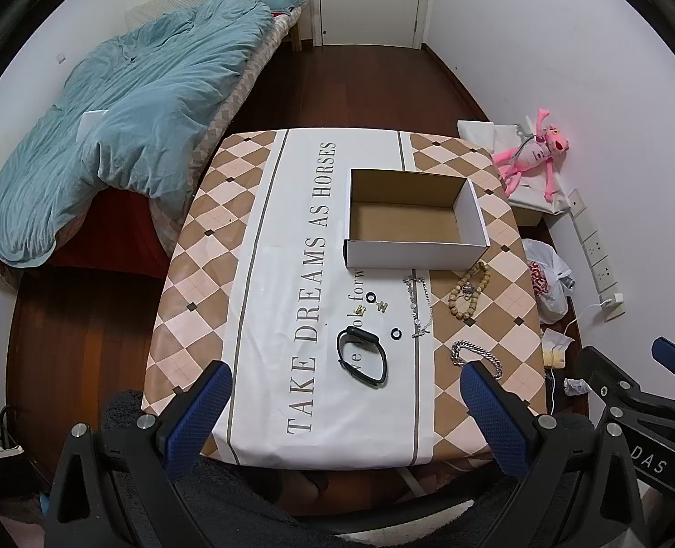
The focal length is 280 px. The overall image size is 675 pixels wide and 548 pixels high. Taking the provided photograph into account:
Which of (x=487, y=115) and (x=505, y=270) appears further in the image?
(x=487, y=115)

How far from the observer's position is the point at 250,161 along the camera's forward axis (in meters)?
0.477

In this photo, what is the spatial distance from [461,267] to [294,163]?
331mm

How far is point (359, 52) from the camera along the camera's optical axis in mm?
1710

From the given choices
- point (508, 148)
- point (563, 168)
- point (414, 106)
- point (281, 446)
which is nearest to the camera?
point (281, 446)

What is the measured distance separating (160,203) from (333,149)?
343 millimetres

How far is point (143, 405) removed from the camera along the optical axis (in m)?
0.289

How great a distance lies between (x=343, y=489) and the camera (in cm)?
58.3

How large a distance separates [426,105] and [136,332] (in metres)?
1.789

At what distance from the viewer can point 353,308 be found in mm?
351

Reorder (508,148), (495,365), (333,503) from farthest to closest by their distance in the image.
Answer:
(508,148) > (333,503) > (495,365)

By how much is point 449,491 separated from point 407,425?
0.527ft

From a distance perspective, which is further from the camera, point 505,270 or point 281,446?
point 505,270

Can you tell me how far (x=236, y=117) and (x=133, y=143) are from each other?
113.3 cm

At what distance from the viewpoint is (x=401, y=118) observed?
4.108 feet

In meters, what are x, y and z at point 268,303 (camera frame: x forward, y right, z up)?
(0.355, -0.091, -0.039)

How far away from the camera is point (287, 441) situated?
0.279 meters

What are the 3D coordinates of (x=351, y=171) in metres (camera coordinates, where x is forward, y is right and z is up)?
(0.367, 0.018, 0.142)

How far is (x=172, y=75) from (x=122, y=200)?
32.0 cm

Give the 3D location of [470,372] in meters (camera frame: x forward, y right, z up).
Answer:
(0.099, 0.054, -0.040)

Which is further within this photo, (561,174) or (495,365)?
(561,174)

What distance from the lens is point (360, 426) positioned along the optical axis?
28.7cm

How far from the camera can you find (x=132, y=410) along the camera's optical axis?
0.921 feet
